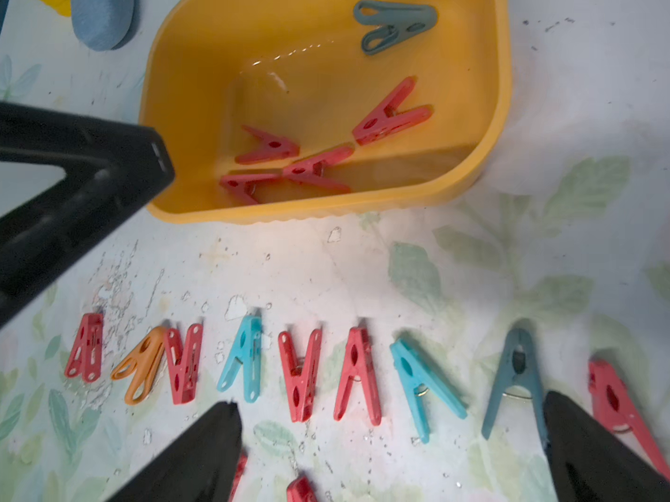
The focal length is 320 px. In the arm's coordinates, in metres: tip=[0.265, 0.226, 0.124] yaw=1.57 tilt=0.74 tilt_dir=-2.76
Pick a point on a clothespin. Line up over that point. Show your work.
Clothespin: pixel (417, 377)
Spot straight below the gripper: (443, 355)
Gap right in the image ≈ -0.014 m
Gap up in the image ≈ -0.012 m
Image right, in the arm's axes = (cos(yaw), sin(yaw)) = (cos(1.57), sin(1.57)) = (0.001, 1.000)
Image up, in the arm's axes = (-sin(yaw), cos(yaw)) = (-1.000, 0.001)
Move = gap right × image right + gap up × image up = -0.014 × (0.001, 1.000) + (-0.012) × (-1.000, 0.001) = (0.012, -0.014) m
Target = tip + move = (0.265, 0.226) + (0.012, -0.014) = (0.277, 0.212) m
Length of the move = √(0.012² + (-0.014)²) = 0.018 m
Lined up before the move (within 0.02 m)? 0.018 < 0.02, so yes
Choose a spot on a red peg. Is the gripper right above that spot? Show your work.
Red peg: pixel (358, 356)
Spot straight below the gripper: (443, 355)
Gap right in the image ≈ -0.057 m
Gap up in the image ≈ -0.003 m
Image right, in the arm's axes = (cos(yaw), sin(yaw)) = (cos(1.57), sin(1.57)) = (0.001, 1.000)
Image up, in the arm's axes = (-sin(yaw), cos(yaw)) = (-1.000, 0.001)
Move = gap right × image right + gap up × image up = -0.057 × (0.001, 1.000) + (-0.003) × (-1.000, 0.001) = (0.003, -0.057) m
Target = tip + move = (0.265, 0.226) + (0.003, -0.057) = (0.268, 0.169) m
Length of the move = √(0.003² + (-0.057)²) = 0.057 m
Lined up (within 0.02 m)? 0.057 ≥ 0.02, so no
